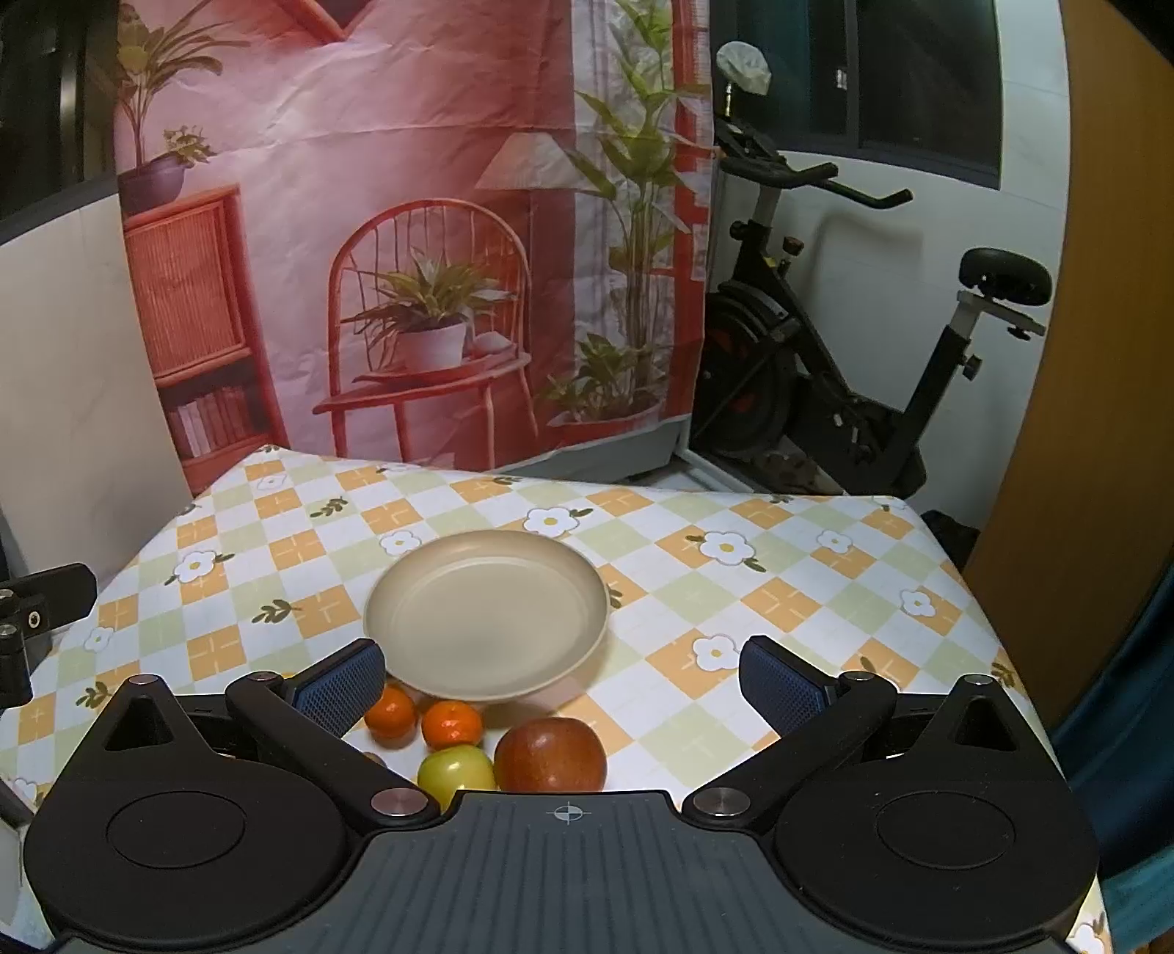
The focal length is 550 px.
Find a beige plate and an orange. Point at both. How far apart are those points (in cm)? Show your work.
Beige plate: at (483, 614), depth ~ 44.4 cm
Orange: at (450, 723), depth ~ 32.4 cm
Difference in the image plane ~ 5.0 cm
Depth difference = 44.4 - 32.4 = 12.0 cm
Total distance = sqrt(difference in the image plane**2 + depth difference**2) = sqrt(5.0**2 + 12.0**2) = 13.0 cm
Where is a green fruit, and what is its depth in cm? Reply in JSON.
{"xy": [462, 766], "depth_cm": 28.8}
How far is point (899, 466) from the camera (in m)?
1.07
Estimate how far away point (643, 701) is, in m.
0.37
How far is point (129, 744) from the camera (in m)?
0.06
